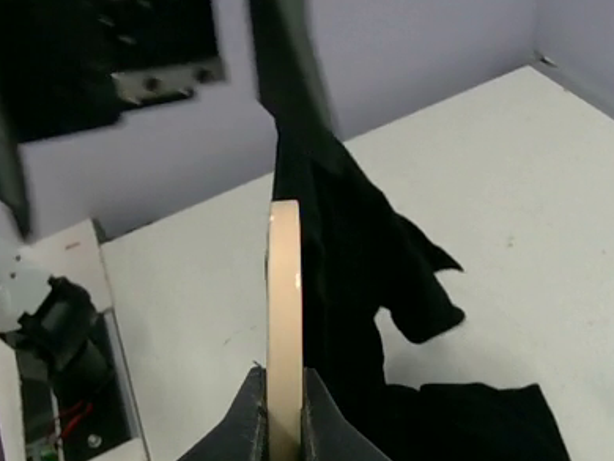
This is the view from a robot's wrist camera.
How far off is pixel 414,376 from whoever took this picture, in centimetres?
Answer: Close to 61.4 centimetres.
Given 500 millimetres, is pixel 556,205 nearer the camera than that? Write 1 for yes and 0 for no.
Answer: 0
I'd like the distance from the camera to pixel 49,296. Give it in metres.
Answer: The camera is 0.586 metres from pixel 49,296.
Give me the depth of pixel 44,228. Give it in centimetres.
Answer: Close to 88.0 centimetres.
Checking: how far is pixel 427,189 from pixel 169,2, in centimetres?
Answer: Roughly 62.8 centimetres.
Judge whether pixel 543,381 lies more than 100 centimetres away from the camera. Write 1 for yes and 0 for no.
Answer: 0
